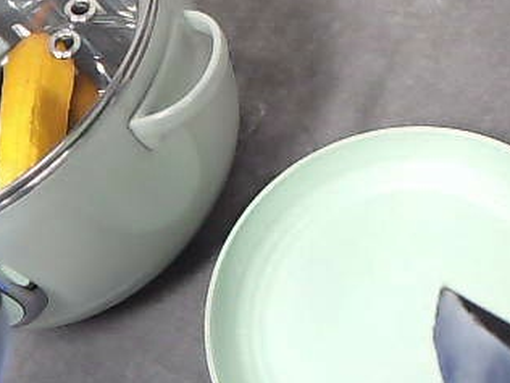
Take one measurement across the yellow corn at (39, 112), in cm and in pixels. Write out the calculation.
Actual size ≈ 4.0 cm
Edge pixels: (1, 108), (66, 115)
Size in pixels = √((66 - 1)² + (115 - 108)²) = 65 px
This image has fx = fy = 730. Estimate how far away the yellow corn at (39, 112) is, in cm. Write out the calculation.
Distance from the camera = focal length × actual size / size in pixels = 730 × 4.0 / 65 = 44.9 cm
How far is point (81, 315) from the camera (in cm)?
41.3
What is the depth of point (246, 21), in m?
0.530
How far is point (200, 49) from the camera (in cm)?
37.4
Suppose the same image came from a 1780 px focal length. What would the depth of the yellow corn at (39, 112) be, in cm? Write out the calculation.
Distance from the camera = focal length × actual size / size in pixels = 1780 × 4.0 / 65 = 109.5 cm
